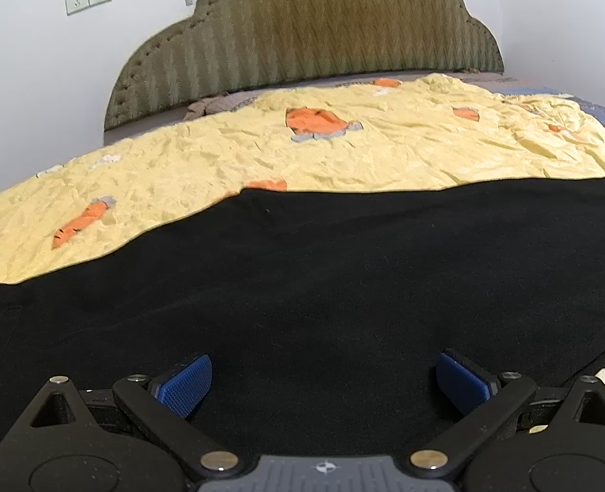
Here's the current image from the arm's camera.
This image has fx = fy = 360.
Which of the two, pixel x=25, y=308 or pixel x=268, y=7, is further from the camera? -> Pixel x=268, y=7 is more distant.
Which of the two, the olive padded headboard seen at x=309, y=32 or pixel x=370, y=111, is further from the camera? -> The olive padded headboard seen at x=309, y=32 is more distant.
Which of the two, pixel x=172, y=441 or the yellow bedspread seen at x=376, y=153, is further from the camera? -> The yellow bedspread seen at x=376, y=153 is more distant.
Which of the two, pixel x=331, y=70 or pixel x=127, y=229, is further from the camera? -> Pixel x=331, y=70 is more distant.
